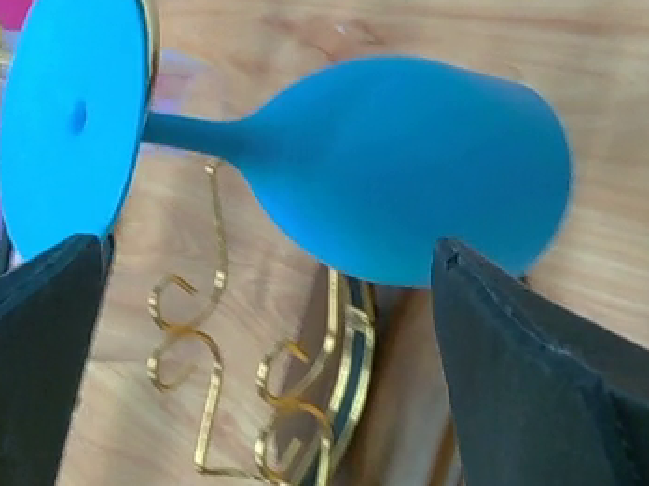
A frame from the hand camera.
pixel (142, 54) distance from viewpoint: 0.14 m
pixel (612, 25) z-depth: 0.36 m
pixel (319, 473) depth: 0.42 m
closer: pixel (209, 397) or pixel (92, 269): pixel (92, 269)
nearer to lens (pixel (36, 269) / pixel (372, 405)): pixel (36, 269)
